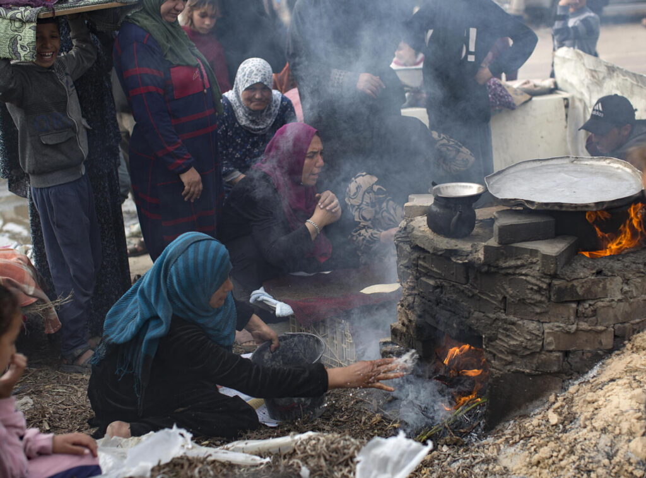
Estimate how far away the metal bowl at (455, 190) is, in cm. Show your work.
Edges: (431, 189), (485, 189)
Physical span ≈ 32.4 cm
Apparent span = 485 - 431 = 54 px
Focal length ≈ 600 px
Distance = focal length · physical span / apparent span = 600 · 32.4 / 54 = 360.0 cm
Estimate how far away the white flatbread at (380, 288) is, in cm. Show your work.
Edges: (360, 290), (400, 286)
Physical span ≈ 32.0 cm
Apparent span = √((400 - 360)² + (290 - 286)²) = 40 px
Distance = focal length · physical span / apparent span = 600 · 32.0 / 40 = 480.0 cm
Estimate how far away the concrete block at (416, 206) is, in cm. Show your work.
Edges: (404, 204), (431, 204)
Physical span ≈ 17.8 cm
Apparent span = 431 - 404 = 27 px
Distance = focal length · physical span / apparent span = 600 · 17.8 / 27 = 395.6 cm
